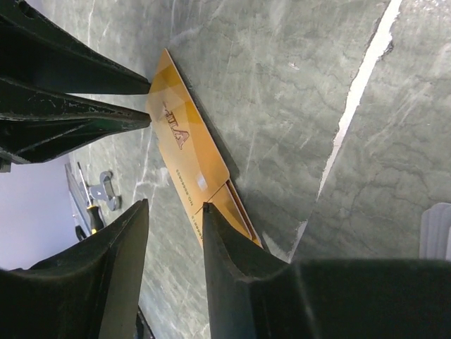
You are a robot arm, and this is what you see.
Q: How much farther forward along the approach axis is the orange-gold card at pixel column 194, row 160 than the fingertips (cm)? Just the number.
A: 3.3
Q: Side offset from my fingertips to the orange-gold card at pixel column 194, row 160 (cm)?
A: 1.0 to the right
